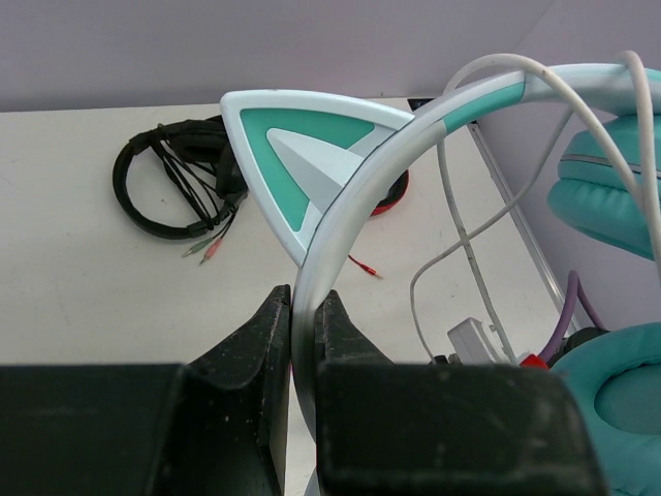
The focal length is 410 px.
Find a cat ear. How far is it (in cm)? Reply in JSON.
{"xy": [293, 156], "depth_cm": 11.7}
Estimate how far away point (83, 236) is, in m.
0.526
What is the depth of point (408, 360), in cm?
58.3
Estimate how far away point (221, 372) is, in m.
0.072
